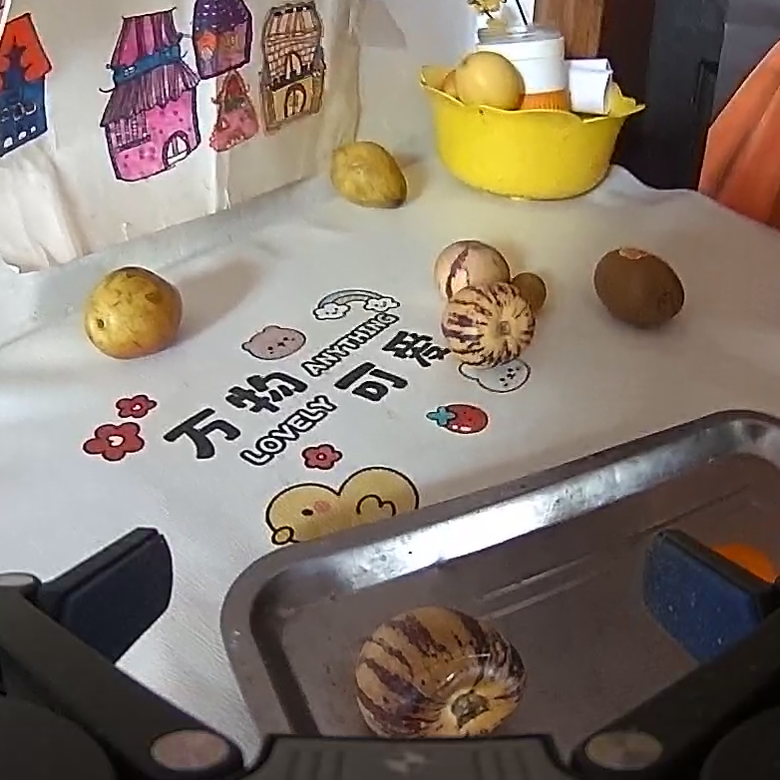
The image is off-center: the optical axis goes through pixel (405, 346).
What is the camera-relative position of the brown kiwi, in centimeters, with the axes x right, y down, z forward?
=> (15.3, -4.6, 47.4)
